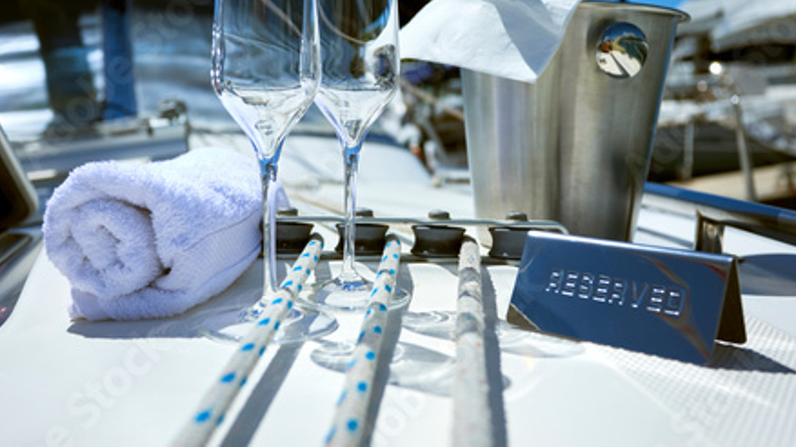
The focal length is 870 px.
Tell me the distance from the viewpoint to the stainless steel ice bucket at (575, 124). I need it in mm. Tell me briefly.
I'd estimate 710 mm.
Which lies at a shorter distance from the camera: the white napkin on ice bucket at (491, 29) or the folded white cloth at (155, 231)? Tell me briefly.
Pretty sure it's the folded white cloth.
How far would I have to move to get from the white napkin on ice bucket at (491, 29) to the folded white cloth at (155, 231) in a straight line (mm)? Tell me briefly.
It's about 302 mm.
